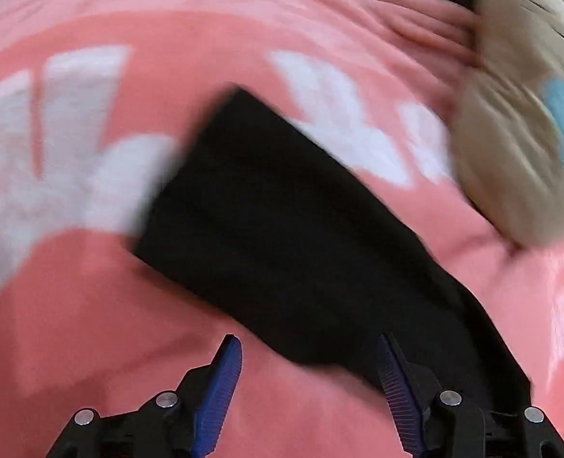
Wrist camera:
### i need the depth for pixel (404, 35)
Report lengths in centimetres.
24.5

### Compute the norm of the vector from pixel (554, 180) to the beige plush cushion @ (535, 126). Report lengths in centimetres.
6.0

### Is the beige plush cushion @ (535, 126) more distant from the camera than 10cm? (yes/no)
yes

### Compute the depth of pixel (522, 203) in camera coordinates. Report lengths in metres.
0.235

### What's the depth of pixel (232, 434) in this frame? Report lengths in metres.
0.090

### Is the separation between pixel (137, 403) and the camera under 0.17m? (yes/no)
yes

